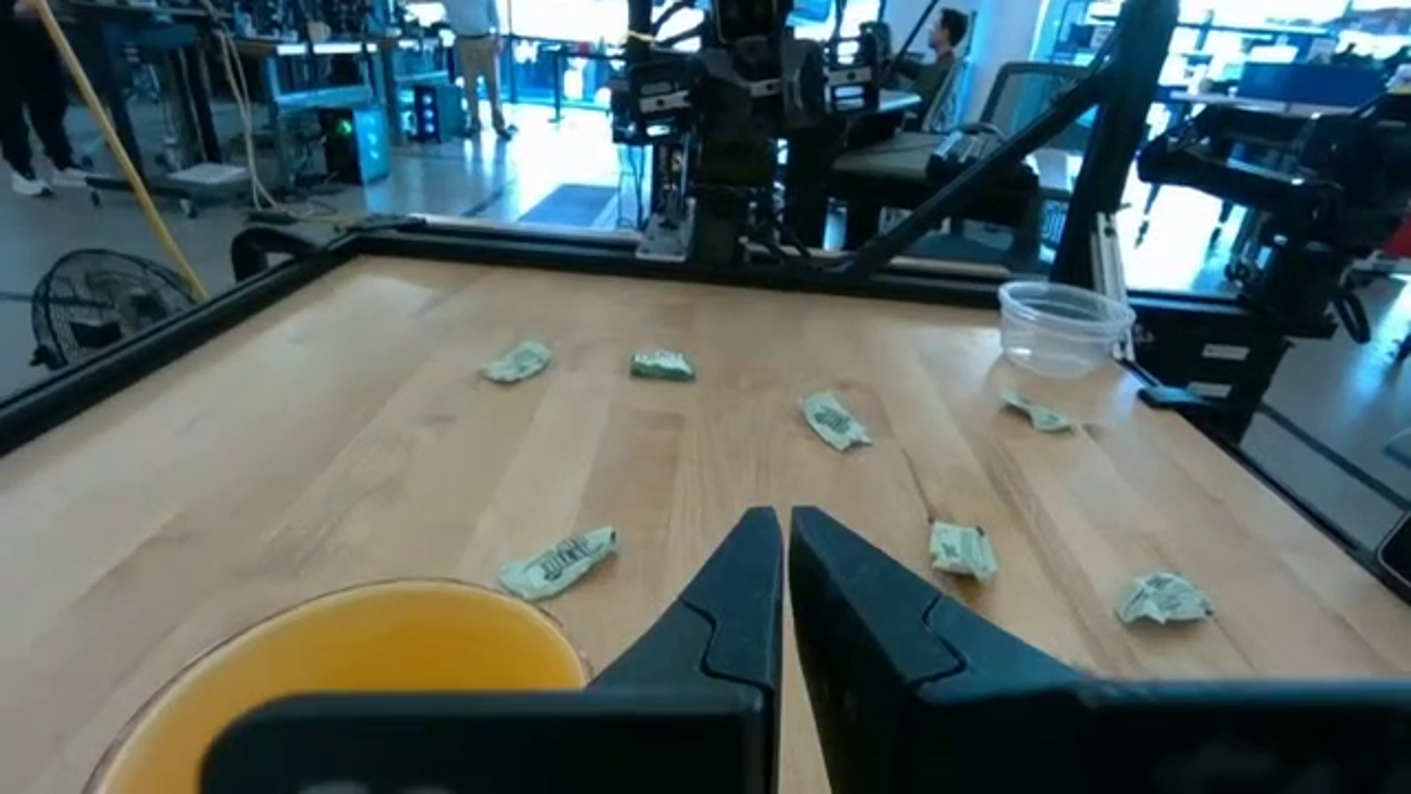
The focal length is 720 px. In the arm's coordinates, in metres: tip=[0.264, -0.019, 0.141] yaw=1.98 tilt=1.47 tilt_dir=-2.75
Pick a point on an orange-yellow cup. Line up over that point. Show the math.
Orange-yellow cup: at (389, 636)
Going straight down, the gripper lands: below the image
Error right in the image ≈ -0.077 m
Error up in the image ≈ 0.033 m
Image right, in the arm's axes = (cos(yaw), sin(yaw)) = (cos(1.98), sin(1.98)) = (-0.398, 0.917)
Image up, in the arm's axes = (-sin(yaw), cos(yaw)) = (-0.917, -0.398)
Move = error right × image right + error up × image up = -0.077 × (-0.398, 0.917) + 0.033 × (-0.917, -0.398) = (0.000, -0.084) m
New position = tip + move = (0.264, -0.019) + (0.000, -0.084) = (0.264, -0.103) m
Length of the move = √(0.000² + (-0.084)²) = 0.084 m
Lined up to begin with (within 0.02 m)? 0.084 ≥ 0.02, so no
